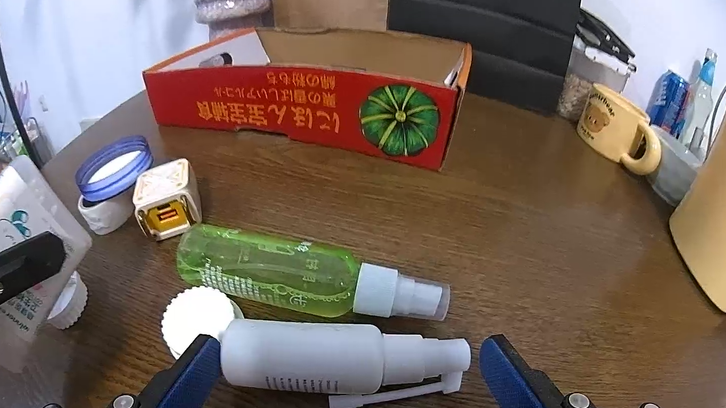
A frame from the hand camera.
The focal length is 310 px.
> If a finger tracing straight across the picture must touch the white bottle at [324, 359] before the cream cube charger, does it start from the right or left?
Right
> If x increases rightward in the image, is the image x of the cream cube charger minus the image x of the green bottle at [295, 274] negative or positive?
Negative
> In a depth map coloured red for near and blue for far, would the white bottle at [324, 359] be bluer than the cream cube charger?
No
> If the photo were rotated 90 degrees clockwise, which would be further right: the white bottle at [324, 359] or the cream cube charger?
The cream cube charger
